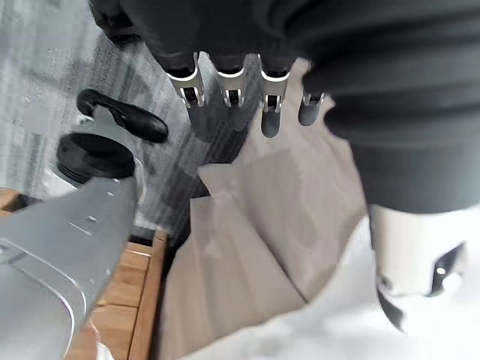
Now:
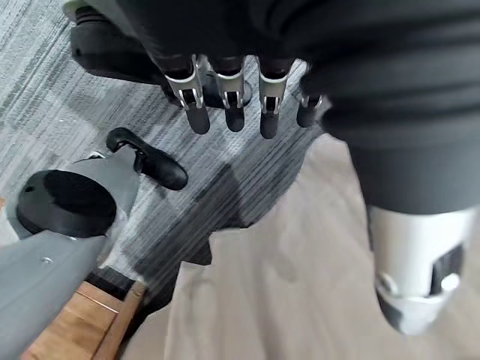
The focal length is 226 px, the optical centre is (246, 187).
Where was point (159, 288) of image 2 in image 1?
[178, 231]
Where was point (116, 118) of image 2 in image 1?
[77, 81]
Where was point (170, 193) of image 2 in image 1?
[156, 146]
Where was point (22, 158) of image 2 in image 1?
[10, 146]
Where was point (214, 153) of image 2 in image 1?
hidden
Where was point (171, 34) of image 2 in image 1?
on the gripper
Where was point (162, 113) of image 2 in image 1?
[118, 65]
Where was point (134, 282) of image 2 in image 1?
[155, 231]
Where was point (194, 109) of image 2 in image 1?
on the gripper
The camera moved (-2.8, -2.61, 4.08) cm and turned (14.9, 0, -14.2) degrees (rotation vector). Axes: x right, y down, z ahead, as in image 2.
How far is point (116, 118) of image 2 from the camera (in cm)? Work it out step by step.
In image 1: (77, 81)
Lens distortion: small
Corrected for the turn = (77, 81) rotated by (-14.9, 0, 14.2) degrees = (115, 112)
Shift in y = 112 − 118 = -6 px, too small to triangulate
Estimated depth ≈ 58.1 cm
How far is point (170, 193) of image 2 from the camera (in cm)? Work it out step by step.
In image 1: (156, 146)
Lens distortion: small
Corrected for the turn = (156, 146) rotated by (-14.9, 0, 14.2) degrees = (164, 184)
Shift in y = 184 − 193 = -9 px, too small to triangulate
Estimated depth ≈ 64.6 cm
